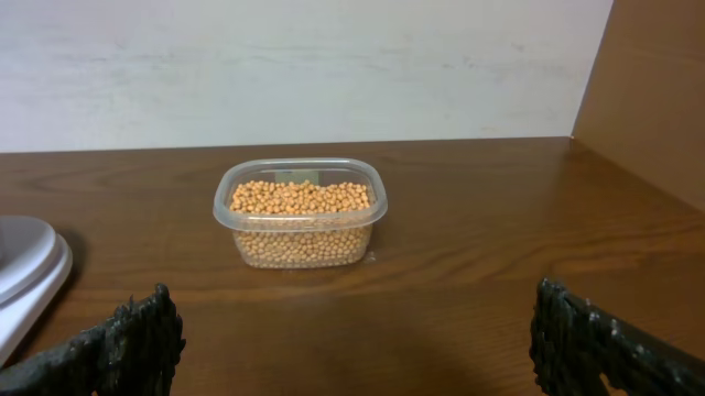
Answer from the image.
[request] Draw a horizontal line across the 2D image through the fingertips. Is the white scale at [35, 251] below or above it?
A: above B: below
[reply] A
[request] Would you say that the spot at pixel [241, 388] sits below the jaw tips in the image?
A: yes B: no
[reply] A
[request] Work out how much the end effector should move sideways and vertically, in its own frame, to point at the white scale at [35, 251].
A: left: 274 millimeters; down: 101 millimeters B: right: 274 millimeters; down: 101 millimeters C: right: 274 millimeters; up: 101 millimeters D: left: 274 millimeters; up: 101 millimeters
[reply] A
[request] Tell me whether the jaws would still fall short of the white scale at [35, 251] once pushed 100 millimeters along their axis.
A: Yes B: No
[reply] A
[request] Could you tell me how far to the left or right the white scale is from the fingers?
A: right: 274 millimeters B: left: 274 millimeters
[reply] B
